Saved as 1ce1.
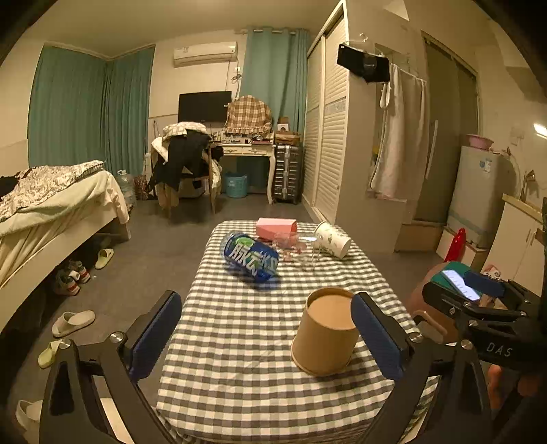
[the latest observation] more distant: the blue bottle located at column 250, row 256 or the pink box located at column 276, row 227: the pink box
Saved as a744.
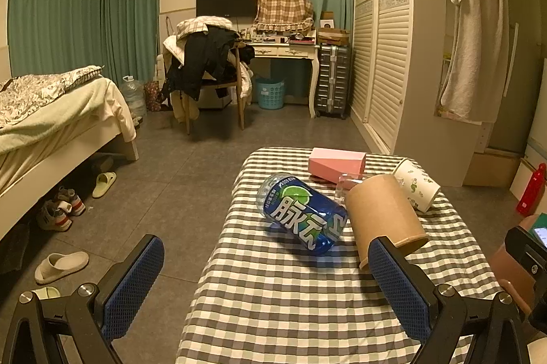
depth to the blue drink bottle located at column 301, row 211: 28.4 cm
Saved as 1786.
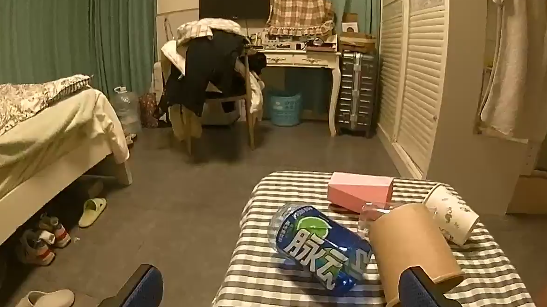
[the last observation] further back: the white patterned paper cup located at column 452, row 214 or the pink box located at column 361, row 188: the pink box
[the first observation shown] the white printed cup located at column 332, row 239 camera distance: 47.4 cm
